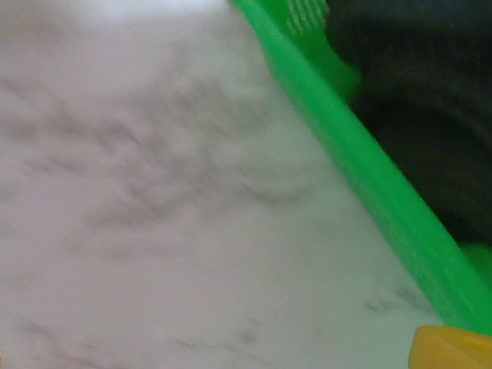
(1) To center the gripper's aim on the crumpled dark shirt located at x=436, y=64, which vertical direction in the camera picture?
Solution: up
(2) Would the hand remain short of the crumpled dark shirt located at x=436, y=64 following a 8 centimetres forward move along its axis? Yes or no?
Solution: yes
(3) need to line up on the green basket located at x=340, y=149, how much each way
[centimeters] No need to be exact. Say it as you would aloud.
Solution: six centimetres to the right and zero centimetres up
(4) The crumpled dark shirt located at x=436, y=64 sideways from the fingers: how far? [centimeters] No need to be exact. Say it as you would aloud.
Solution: fourteen centimetres to the right
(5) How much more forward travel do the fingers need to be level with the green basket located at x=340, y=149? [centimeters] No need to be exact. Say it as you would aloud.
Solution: twelve centimetres
